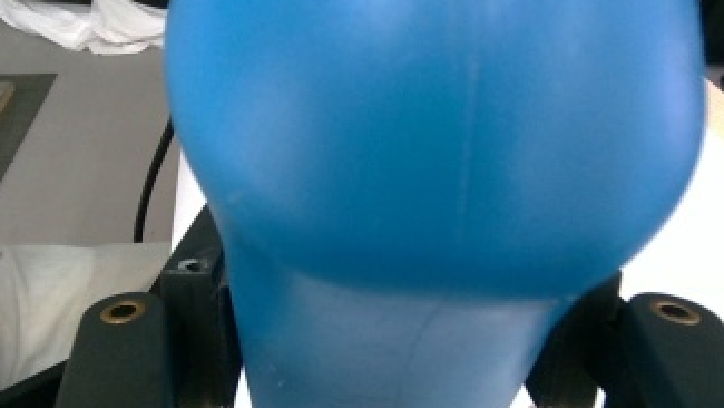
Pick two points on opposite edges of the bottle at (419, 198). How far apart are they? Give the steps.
Real span ≈ 4.5 cm
Edge pixels: (208, 198), (680, 198)
Apparent span = 680 − 208 = 472 px
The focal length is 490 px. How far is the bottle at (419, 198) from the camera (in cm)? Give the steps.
Distance from the camera = focal length × real span / apparent span = 490 × 4.5 / 472 = 4.7 cm
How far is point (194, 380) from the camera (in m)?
0.077
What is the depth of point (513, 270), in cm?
4.6
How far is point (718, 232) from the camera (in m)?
0.377
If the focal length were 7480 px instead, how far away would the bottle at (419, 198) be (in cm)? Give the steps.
Distance from the camera = focal length × real span / apparent span = 7480 × 4.5 / 472 = 71.3 cm
